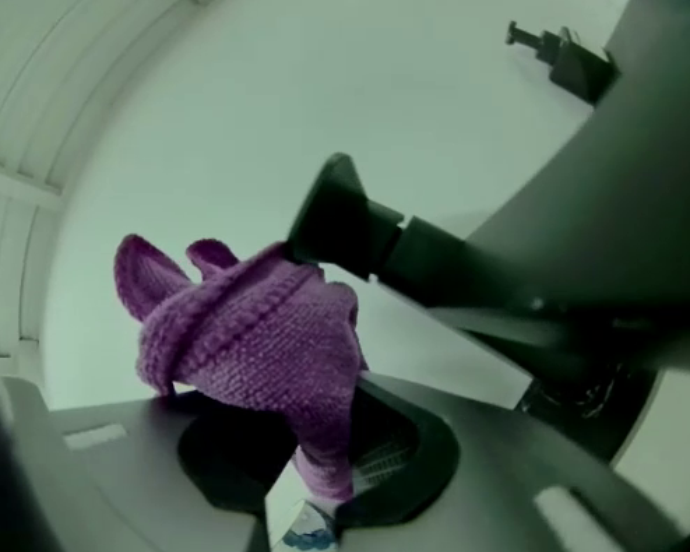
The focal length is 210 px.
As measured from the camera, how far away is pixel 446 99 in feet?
0.609

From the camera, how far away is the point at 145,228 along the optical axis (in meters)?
0.271

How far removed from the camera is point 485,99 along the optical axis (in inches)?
6.91

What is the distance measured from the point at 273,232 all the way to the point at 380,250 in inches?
5.51

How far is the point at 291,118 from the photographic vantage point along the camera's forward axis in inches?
8.93

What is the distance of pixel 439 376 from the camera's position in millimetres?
169

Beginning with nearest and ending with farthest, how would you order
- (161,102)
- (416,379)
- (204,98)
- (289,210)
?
(416,379) < (289,210) < (204,98) < (161,102)

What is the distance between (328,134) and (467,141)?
14.9 cm

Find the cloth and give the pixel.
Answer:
(256,331)

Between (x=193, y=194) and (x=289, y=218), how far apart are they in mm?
179

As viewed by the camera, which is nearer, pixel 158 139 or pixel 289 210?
pixel 289 210

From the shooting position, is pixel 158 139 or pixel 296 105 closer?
pixel 296 105

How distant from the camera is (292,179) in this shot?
0.212 m

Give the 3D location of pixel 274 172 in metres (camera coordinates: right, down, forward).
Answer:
(-0.081, -0.121, 0.220)

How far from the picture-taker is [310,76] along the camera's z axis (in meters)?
0.233

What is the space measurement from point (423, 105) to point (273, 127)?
19.1cm

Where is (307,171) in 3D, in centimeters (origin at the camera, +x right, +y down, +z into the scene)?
(-3.9, -11.4, 21.0)

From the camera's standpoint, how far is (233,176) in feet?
0.768
